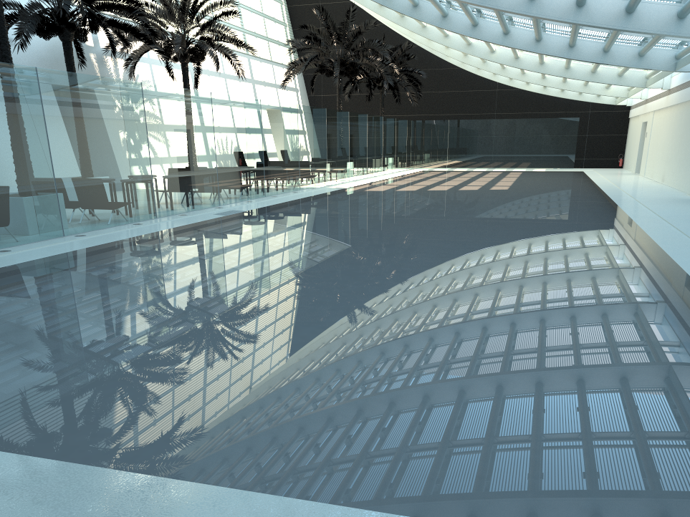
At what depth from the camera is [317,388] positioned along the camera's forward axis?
161 inches

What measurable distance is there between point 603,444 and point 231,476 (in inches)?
78.1

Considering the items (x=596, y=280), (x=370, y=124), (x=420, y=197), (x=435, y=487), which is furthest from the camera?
(x=370, y=124)

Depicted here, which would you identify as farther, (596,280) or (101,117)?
(101,117)

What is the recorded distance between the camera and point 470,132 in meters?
37.6

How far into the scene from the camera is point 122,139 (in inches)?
500

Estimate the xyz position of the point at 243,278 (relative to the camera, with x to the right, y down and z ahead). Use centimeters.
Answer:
(-122, 25, 766)

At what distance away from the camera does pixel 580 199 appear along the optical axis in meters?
18.0

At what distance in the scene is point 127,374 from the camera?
439cm

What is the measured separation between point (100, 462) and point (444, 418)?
1922 mm

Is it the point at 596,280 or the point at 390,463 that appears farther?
the point at 596,280

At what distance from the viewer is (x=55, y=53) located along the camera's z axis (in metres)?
20.7

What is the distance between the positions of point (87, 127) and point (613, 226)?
9832 mm

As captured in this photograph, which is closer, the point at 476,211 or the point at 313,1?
the point at 476,211

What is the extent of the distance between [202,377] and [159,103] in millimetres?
10789

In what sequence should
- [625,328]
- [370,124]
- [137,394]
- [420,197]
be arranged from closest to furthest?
[137,394]
[625,328]
[420,197]
[370,124]

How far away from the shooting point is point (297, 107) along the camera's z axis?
2138cm

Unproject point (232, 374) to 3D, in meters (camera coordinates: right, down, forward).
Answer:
(-0.80, 0.81, 4.37)

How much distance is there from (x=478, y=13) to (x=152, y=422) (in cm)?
1909

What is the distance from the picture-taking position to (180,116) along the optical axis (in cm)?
1472

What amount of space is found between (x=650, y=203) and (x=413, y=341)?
1325 cm

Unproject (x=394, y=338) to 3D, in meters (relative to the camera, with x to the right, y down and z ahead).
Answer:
(0.41, 0.66, 5.19)

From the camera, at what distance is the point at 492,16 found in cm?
2004
